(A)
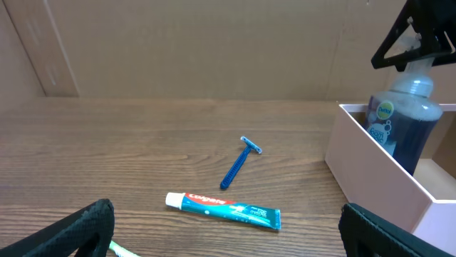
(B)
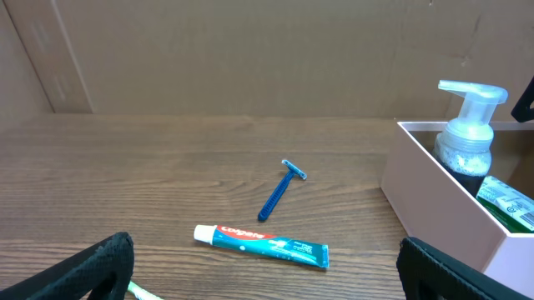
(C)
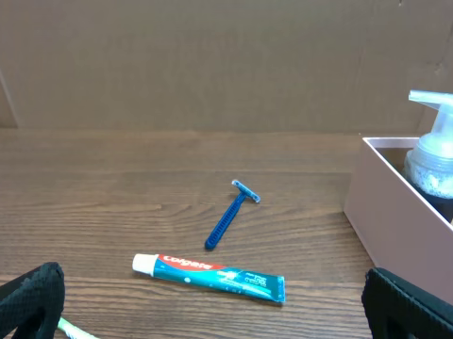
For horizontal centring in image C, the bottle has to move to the left.
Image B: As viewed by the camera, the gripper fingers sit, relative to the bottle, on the left.
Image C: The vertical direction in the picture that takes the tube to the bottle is up.
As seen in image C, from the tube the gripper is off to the left.
